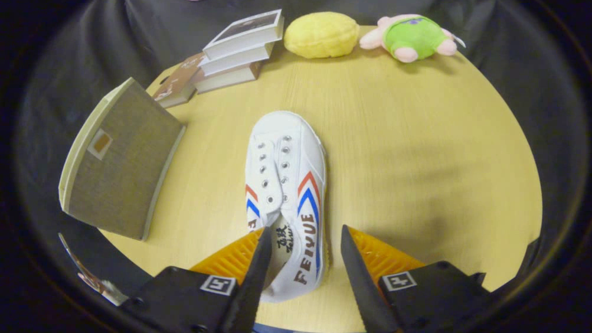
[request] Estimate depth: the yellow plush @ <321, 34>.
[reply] 29.0 cm
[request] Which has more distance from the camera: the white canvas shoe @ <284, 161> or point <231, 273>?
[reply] the white canvas shoe @ <284, 161>
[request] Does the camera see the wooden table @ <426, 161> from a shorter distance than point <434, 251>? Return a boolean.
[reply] false
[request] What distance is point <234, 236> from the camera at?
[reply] 22.1 cm
